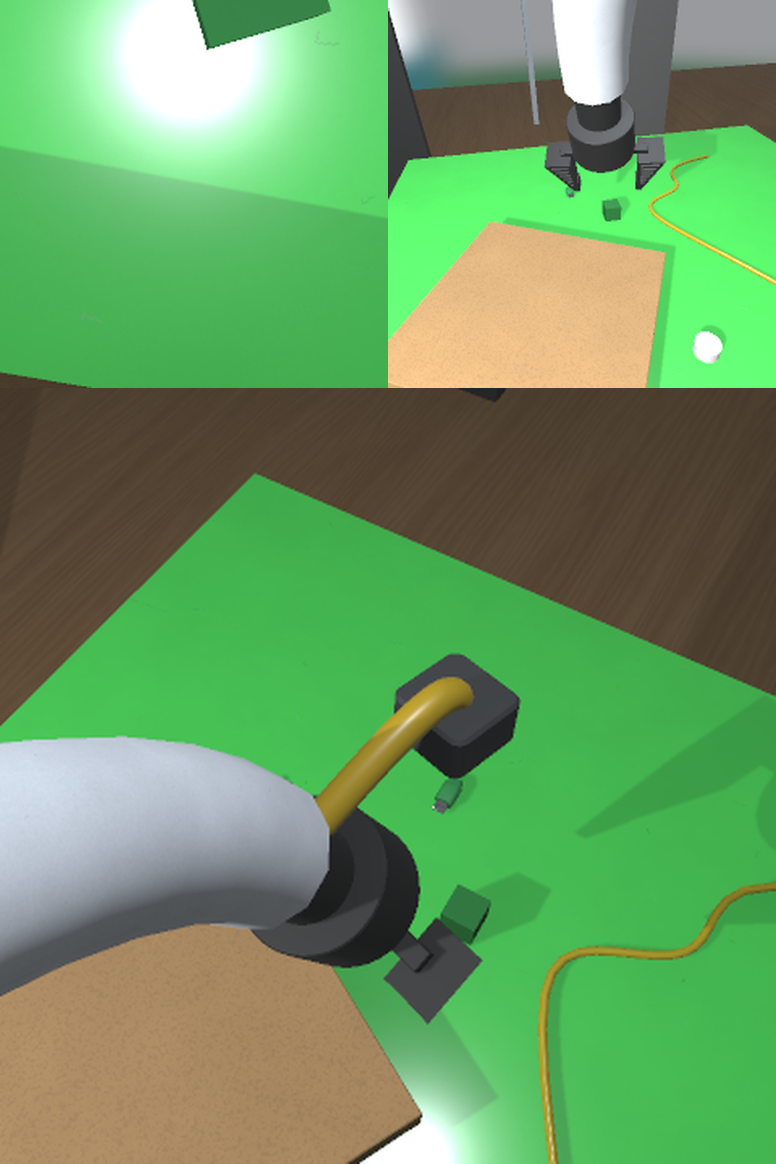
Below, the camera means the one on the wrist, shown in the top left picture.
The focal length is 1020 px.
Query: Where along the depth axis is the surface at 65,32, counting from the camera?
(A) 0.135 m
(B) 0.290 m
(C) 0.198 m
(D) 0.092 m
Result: (C) 0.198 m
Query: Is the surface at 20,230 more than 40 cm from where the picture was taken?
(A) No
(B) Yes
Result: (A) No
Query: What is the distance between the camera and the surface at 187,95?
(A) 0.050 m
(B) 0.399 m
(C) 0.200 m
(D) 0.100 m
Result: (C) 0.200 m
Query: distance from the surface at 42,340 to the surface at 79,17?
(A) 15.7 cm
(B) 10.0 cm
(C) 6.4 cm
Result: (C) 6.4 cm
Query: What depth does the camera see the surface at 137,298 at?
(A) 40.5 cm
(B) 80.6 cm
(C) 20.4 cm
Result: (C) 20.4 cm
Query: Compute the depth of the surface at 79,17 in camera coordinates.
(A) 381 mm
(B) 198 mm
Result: (B) 198 mm
